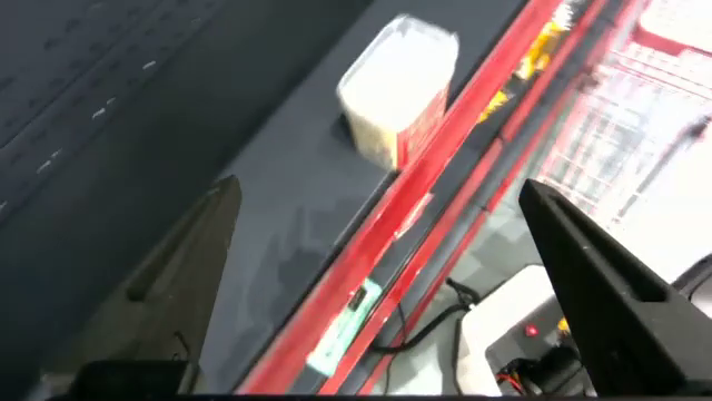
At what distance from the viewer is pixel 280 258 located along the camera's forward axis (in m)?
0.312

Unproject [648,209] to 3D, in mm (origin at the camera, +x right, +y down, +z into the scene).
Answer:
(914, -1, 1130)

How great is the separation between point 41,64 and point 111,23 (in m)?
0.069

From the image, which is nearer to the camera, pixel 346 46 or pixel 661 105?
pixel 346 46

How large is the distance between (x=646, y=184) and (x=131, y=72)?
142.1 centimetres

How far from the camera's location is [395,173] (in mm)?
327

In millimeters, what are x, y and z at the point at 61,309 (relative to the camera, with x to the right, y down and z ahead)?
(-266, 90, 331)

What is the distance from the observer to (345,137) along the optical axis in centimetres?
33.7

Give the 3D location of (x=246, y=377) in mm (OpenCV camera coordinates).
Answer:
(-86, 132, 290)

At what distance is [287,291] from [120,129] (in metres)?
0.256

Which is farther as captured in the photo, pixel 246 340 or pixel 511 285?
pixel 511 285

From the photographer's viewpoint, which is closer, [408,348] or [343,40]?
[343,40]

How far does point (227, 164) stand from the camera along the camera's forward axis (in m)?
0.351

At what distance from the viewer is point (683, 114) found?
48.12 inches

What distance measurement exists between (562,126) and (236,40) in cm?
120.7

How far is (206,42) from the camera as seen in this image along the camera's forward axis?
16.00 inches

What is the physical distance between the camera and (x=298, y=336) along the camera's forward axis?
0.302 metres

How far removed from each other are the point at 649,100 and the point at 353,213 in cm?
142.6

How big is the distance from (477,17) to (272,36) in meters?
0.214

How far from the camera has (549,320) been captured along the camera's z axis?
1.022 metres

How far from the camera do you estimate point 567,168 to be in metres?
1.218
